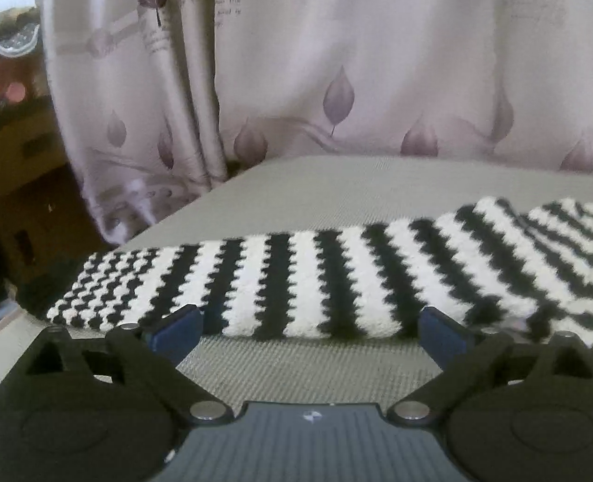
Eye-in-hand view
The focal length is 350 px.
What is the depth value of the grey woven bed at x=316, y=182?
Answer: 45.0 centimetres
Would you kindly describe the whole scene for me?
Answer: A striped black and white knitted item lies across a flat, grey, woven-looking surface, with a pale curtain printed with purplish leaves hanging behind it. Two dark gripper fingers with blue pads reach in from the bottom of the view. Some dark brown furniture can be partly seen at the left.
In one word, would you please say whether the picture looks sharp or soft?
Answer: Soft
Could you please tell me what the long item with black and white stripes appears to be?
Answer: A knitted scarf or garment
Tell me the distance from the camera to point x=341, y=266.
Answer: 25.2 centimetres
